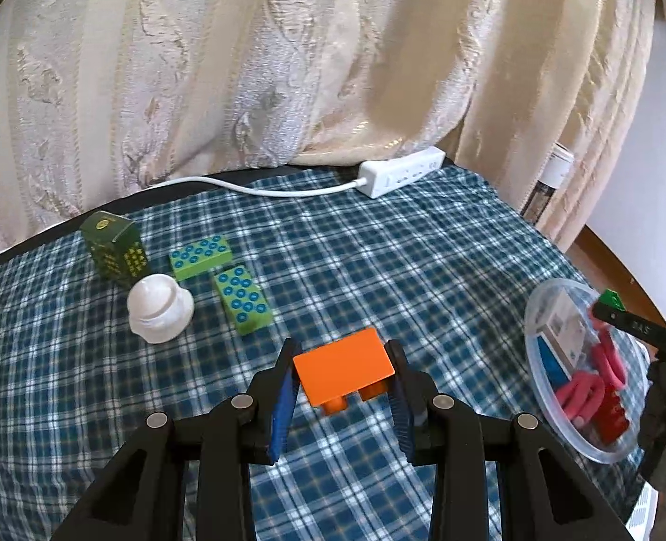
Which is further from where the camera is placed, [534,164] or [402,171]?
[534,164]

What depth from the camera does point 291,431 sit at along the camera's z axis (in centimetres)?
17.3

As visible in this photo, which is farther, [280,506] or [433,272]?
[433,272]

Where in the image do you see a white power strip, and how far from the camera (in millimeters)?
(400, 176), 390 millimeters

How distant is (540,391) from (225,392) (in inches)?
9.65

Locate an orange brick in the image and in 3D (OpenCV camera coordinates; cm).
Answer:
(341, 370), at (0.3, 3.4, 9.5)

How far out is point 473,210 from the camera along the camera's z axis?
1.295 feet

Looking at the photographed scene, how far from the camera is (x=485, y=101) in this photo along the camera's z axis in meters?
0.453

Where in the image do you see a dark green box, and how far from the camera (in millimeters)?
(114,248), 191 millimeters

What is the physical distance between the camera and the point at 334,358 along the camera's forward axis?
9.8cm

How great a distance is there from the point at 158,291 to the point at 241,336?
8.2 centimetres

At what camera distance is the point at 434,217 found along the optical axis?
0.364 metres

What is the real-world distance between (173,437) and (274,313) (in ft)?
0.580

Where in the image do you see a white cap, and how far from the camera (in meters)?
(159, 309), 0.201 meters

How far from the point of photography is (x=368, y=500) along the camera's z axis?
143 mm

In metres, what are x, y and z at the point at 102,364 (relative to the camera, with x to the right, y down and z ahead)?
(-0.196, 0.079, 0.176)

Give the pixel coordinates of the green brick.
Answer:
[610, 298]

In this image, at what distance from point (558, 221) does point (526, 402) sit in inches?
48.27

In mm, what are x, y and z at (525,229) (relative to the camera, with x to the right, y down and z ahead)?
(308, -66, 385)

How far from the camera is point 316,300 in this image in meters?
0.254

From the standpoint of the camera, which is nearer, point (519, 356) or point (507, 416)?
point (507, 416)

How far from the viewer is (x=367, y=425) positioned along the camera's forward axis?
0.182 meters
